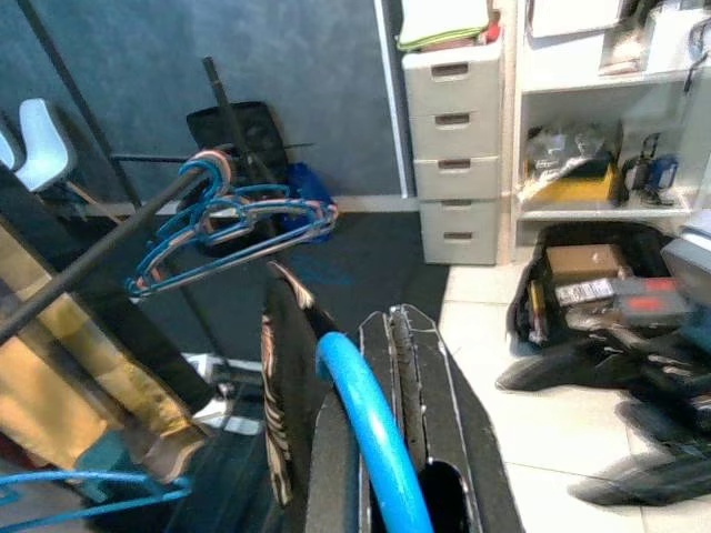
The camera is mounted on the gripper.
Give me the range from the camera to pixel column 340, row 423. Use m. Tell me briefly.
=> Roughly 0.072 metres.
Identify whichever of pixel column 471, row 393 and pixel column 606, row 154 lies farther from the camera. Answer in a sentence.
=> The farther one is pixel column 606, row 154.
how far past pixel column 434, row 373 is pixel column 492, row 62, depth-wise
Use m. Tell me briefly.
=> Estimated 1.044 metres.
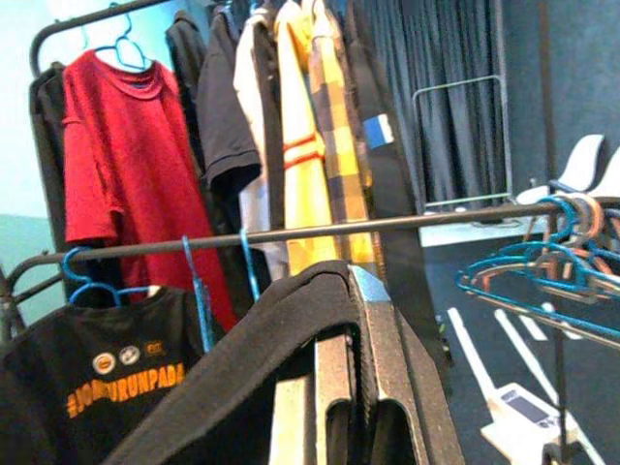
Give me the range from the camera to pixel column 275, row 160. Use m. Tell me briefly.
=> Roughly 0.604 metres.
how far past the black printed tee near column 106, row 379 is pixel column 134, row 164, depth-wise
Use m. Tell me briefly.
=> Estimated 0.140 metres.
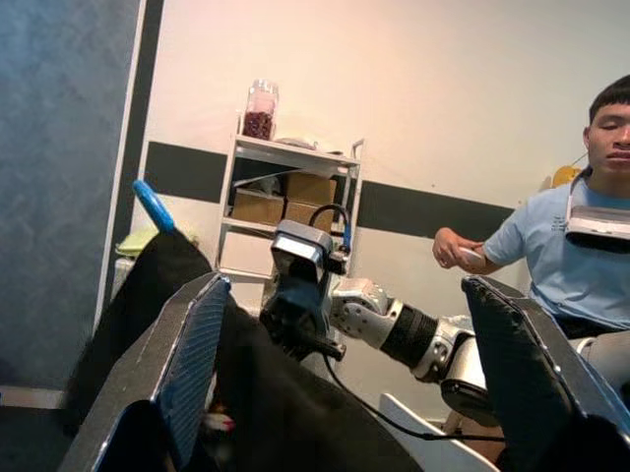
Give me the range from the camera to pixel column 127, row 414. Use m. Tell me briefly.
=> Roughly 0.064 metres.
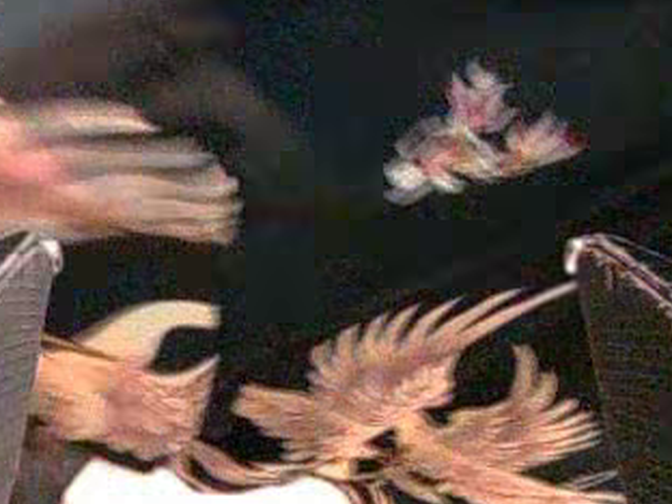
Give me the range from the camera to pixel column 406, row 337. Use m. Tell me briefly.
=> Roughly 0.348 metres.
